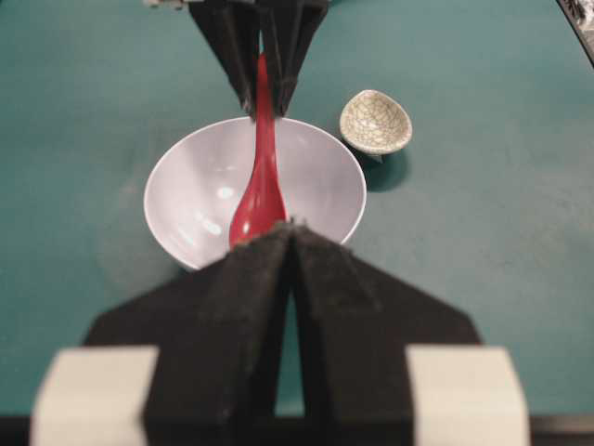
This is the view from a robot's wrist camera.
How far off is the point at x=289, y=128 from whoever took this picture? Report lengths in cm. A rough figure will do. Spell it out.
=> forty-four centimetres
Check if the point at x=591, y=267 is closer to camera than the point at x=132, y=89. (Y/N)
=> Y
How far away does the point at x=493, y=232 sit from the point where this was shot? Report lengths in cm. A rough figure will do. Spell it out.
=> forty-four centimetres
Depth of the point at x=471, y=221 from the viewer? Report lengths in cm. A rough figure will do. Spell it out.
=> forty-five centimetres
Which has the larger distance to the camera, the point at x=396, y=351 or the point at x=516, y=127?
=> the point at x=516, y=127
How far do you reckon the point at x=591, y=267 is from the point at x=493, y=232? Report lengths in cm. A rough figure will do. Spell it out.
=> seven centimetres
